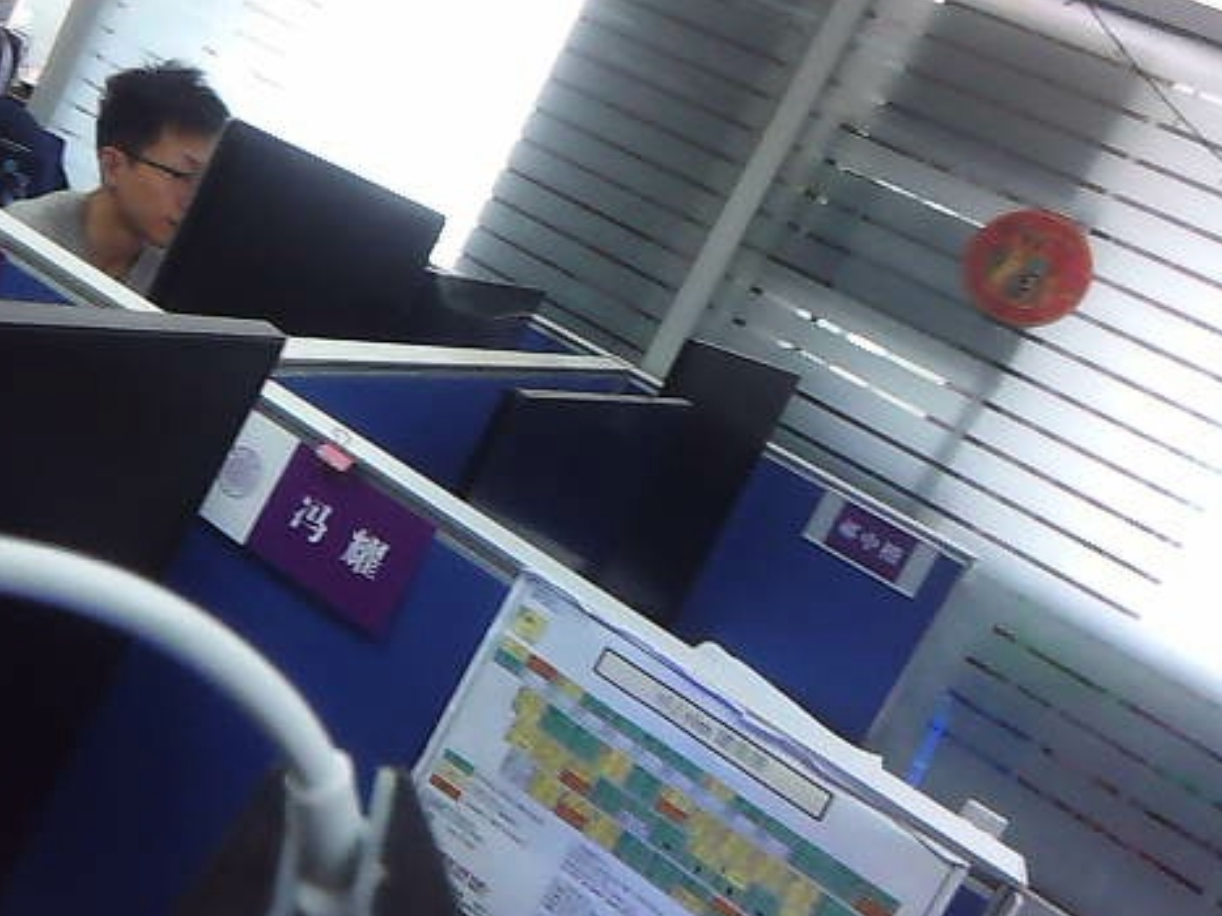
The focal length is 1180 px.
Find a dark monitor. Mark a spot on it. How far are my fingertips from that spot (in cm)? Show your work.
Where the fingertips would meet: pixel (338, 788), depth ≈ 9.5 cm
Dark monitor: pixel (302, 244), depth ≈ 131.0 cm
Forward = object depth - fingertip depth = 131.0 - 9.5 = 121.5 cm
Right of the fingertips ≈ -15.9 cm
Down from the fingertips ≈ -11.3 cm
Total distance = √(forward² + right² + down²) = √(121.5² + (-15.9)² + (-11.3)²) = 123.1 cm
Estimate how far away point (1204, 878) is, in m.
1.628
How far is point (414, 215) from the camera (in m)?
1.363
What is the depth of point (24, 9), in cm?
367.1
